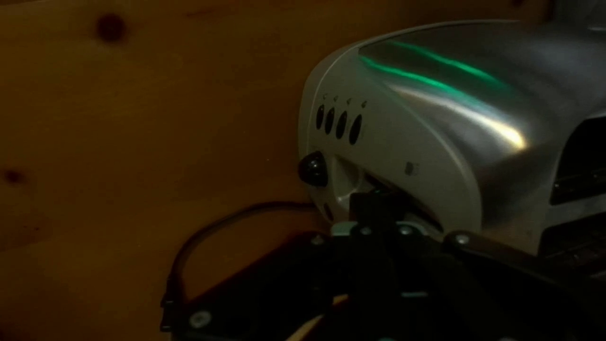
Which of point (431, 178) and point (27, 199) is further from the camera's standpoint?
point (27, 199)

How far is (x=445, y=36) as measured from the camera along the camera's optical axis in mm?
238

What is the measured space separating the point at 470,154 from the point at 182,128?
20.8 cm

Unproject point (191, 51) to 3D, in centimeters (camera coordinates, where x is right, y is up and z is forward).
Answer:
(-8.3, 8.8, 25.3)

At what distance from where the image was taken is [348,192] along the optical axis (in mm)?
224

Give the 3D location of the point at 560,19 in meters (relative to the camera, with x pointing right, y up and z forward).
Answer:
(0.251, 0.150, 0.340)

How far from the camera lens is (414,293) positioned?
3.94 inches

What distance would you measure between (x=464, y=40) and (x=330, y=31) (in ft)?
0.338

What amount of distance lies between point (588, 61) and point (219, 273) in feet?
1.027

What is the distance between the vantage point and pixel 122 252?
292mm

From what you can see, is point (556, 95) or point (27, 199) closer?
point (556, 95)

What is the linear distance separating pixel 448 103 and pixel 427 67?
1.48 inches

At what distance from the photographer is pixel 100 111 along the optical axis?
0.249 metres

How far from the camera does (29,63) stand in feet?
0.741

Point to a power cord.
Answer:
[236,215]

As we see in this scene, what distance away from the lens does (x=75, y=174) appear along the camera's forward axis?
25.9 cm

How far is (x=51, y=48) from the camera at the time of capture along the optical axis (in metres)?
0.226

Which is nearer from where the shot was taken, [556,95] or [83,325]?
[556,95]
